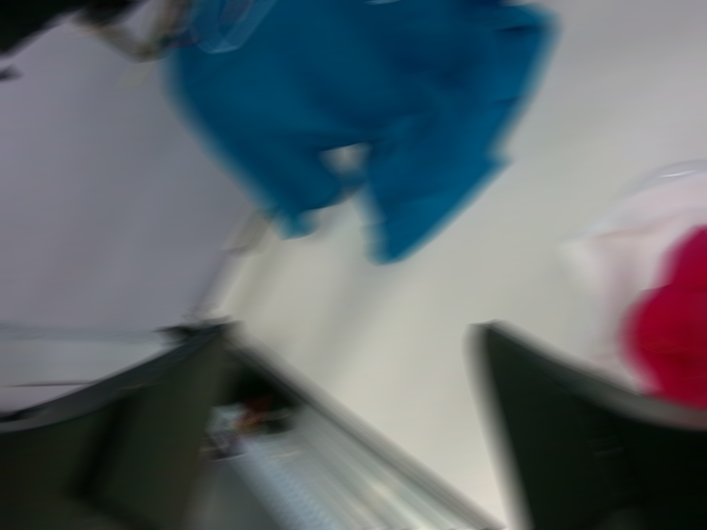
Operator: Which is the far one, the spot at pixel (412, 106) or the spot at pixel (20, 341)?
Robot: the spot at pixel (412, 106)
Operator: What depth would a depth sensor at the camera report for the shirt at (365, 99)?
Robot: 63.1 cm
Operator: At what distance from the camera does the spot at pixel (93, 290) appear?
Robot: 76.7 cm
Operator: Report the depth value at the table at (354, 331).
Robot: 57.6 cm
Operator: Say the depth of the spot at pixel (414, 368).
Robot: 48.7 cm
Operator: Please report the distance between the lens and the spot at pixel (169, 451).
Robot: 9.7 cm
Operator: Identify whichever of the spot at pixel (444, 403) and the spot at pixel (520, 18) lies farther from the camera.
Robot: the spot at pixel (520, 18)
